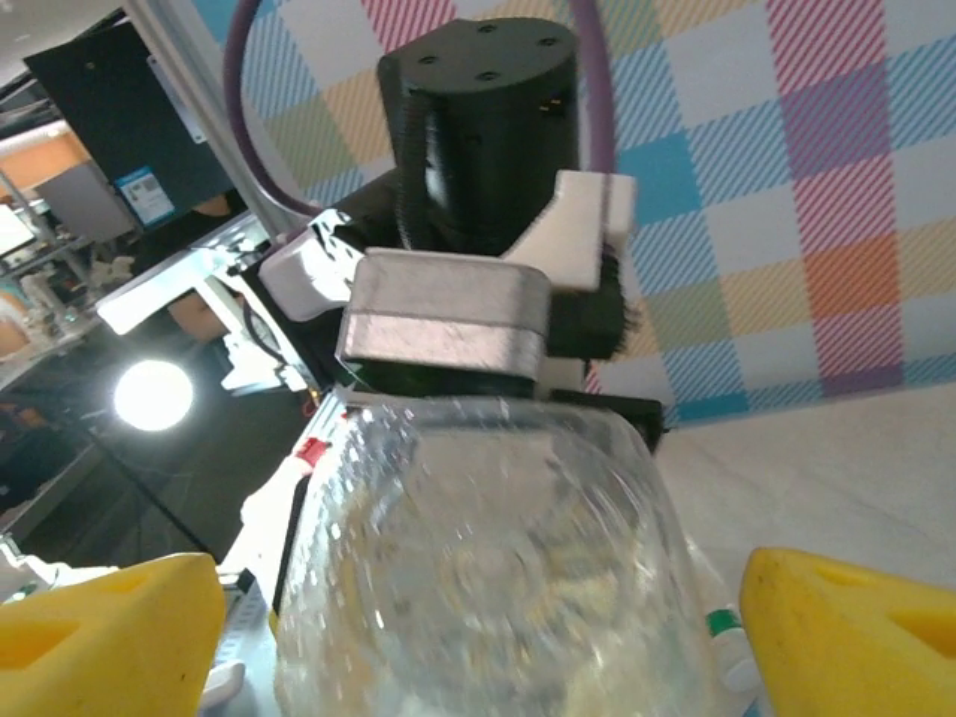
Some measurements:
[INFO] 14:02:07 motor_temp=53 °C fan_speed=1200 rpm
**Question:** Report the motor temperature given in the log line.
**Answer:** The motor temperature is 53 °C.

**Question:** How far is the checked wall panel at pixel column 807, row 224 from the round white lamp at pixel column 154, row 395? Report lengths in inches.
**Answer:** 45.2 inches.

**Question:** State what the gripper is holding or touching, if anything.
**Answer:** A clear, see-through object is between the yellow fingers, but it isn't clear that they are touching it.

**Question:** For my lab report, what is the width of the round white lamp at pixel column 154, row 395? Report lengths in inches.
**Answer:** 5.8 inches.

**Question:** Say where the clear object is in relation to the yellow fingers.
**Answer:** Between the two yellow fingers.

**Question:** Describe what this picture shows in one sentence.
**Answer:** A clear, see-through object sits between two yellow gripper fingers, with black and silver robot hardware behind it, a colourful checked surface on one side and a cluttered indoor space with a bright round light on the other.

